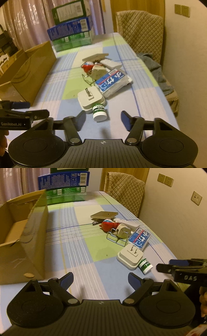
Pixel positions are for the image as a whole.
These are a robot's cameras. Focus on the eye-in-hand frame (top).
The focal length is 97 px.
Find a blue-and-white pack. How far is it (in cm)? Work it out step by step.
Pixel: (112, 83)
Edges: (99, 90), (125, 73)
Span in pixels = sqrt((125 - 99)^2 + (90 - 73)^2) = 31 px
True span ≈ 8.4 cm
Depth = focal length * true span / span in pixels = 97 * 8.4 / 31 = 26.3 cm
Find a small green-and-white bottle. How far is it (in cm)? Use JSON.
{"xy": [99, 112], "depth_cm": 21.0}
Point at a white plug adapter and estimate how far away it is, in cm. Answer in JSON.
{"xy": [90, 99], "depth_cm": 23.9}
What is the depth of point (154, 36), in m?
0.655
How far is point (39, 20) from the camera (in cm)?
104.9
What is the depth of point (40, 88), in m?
0.349
